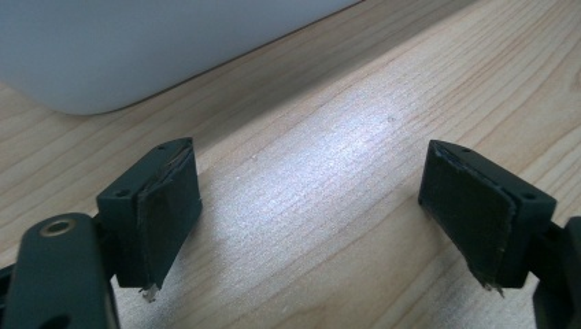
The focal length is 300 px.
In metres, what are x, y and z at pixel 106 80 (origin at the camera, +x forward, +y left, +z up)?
(0.101, 0.063, 0.029)

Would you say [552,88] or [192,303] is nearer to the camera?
[192,303]

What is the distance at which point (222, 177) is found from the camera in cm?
10.8

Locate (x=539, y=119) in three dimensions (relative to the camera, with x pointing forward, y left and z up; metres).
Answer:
(0.122, -0.103, 0.019)

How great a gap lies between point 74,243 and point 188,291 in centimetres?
4.3

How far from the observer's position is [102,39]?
88 millimetres

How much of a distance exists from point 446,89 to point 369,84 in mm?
33

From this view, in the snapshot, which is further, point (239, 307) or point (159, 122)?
point (159, 122)

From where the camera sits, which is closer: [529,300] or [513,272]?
[513,272]

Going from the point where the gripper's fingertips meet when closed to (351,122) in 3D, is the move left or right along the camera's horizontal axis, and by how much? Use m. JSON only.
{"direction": "right", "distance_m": 0.020}

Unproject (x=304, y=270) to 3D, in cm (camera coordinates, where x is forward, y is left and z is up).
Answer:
(9.6, -0.5, -3.4)

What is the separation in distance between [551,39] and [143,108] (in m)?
0.189

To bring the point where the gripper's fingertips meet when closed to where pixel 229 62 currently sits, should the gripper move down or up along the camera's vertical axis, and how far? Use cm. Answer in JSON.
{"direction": "up", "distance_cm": 4.0}

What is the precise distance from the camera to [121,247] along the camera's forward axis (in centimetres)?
6.5

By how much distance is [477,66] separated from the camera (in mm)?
133

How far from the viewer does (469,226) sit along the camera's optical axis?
69mm

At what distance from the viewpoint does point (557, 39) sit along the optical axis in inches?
5.56

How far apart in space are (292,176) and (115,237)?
60 millimetres

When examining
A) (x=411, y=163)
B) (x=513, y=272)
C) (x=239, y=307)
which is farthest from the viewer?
(x=411, y=163)

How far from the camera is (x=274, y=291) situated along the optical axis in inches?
3.66

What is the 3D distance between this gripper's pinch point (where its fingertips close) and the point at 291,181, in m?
0.012

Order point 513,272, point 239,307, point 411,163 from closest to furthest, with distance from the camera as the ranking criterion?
point 513,272 < point 239,307 < point 411,163

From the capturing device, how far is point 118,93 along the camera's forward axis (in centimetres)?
10.9

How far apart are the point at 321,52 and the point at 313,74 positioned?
1.3cm

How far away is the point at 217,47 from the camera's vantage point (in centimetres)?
11.6

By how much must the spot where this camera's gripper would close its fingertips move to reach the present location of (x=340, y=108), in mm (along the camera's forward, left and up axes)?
(14, -16, 18)

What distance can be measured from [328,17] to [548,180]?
114mm
